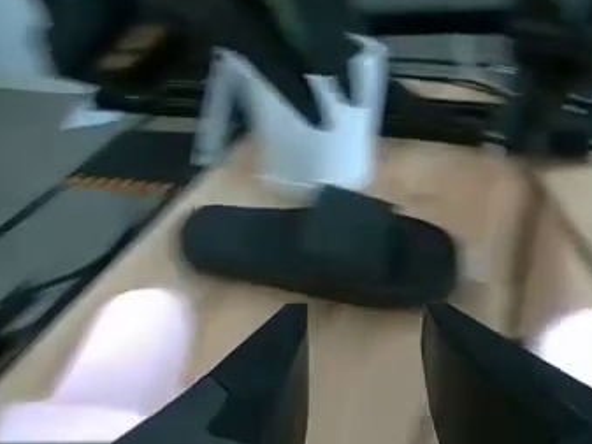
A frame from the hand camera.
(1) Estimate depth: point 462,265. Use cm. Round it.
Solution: 48 centimetres
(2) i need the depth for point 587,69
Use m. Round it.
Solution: 0.55 metres
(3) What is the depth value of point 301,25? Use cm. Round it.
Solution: 21 centimetres
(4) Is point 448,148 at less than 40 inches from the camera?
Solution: yes
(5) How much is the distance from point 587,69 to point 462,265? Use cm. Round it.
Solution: 25 centimetres
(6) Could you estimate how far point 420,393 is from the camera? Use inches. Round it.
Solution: 15 inches
